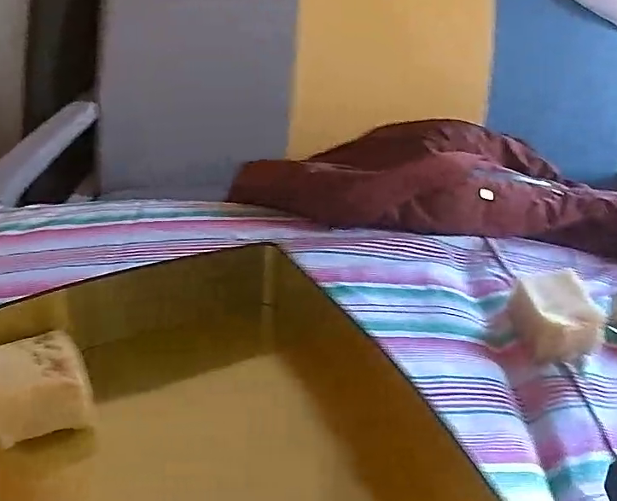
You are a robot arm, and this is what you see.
Depth estimate for the point at (x=248, y=384), please. (in millimeters) Use a full sentence.
The depth of the point at (x=248, y=384) is 308 millimeters.
Q: distance between the point at (x=299, y=468) and the point at (x=584, y=308)? (in millimeters) Use a full sentence.
The 3D distance between the point at (x=299, y=468) and the point at (x=584, y=308) comes to 245 millimeters.
Can you tell if the point at (x=358, y=497) is closer to the camera than the point at (x=156, y=366)?
yes
Work out how far the point at (x=248, y=384) is from the point at (x=358, y=497). (in millimeters) Use a full sentence.
A straight line from the point at (x=248, y=384) to the point at (x=358, y=497) would be 99 millimeters long.
